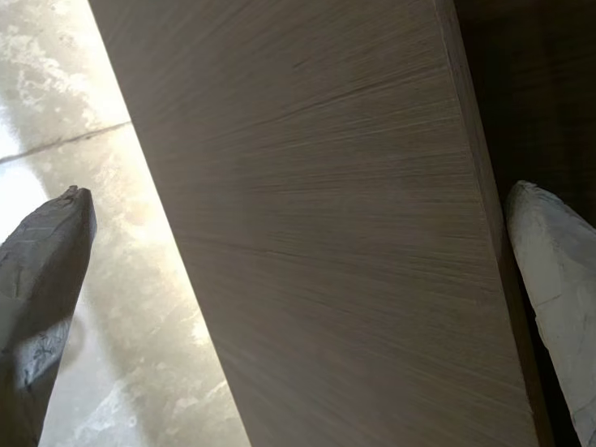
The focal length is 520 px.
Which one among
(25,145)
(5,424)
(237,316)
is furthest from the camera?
(25,145)

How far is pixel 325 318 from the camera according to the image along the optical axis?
0.682 feet

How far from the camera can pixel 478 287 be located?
13.0cm

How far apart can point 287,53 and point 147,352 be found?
0.467m

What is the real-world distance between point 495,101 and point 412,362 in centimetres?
8.3

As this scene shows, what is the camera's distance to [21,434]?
0.078m

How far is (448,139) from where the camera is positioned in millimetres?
124

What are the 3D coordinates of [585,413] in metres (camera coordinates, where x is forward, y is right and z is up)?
(0.089, 0.047, -0.031)

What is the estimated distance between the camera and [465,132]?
12.1 centimetres

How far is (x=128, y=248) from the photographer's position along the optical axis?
0.544 metres

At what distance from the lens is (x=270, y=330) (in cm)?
26.6

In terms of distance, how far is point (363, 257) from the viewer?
0.169 m

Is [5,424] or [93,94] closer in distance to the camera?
[5,424]

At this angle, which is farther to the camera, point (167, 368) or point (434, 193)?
point (167, 368)

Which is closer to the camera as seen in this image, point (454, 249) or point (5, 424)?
point (5, 424)

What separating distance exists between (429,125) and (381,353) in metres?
0.087

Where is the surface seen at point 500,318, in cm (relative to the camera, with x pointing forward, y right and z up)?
(12.8, 4.8, -2.3)

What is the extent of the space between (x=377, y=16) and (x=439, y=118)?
0.095 feet

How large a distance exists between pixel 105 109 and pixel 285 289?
1.262 ft

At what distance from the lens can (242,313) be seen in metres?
0.295

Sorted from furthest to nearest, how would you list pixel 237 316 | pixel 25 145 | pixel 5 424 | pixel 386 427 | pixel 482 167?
pixel 25 145
pixel 237 316
pixel 386 427
pixel 482 167
pixel 5 424

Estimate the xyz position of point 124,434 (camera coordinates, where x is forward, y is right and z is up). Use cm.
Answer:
(54.3, -18.8, -22.8)

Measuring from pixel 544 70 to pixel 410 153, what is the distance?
0.034 metres
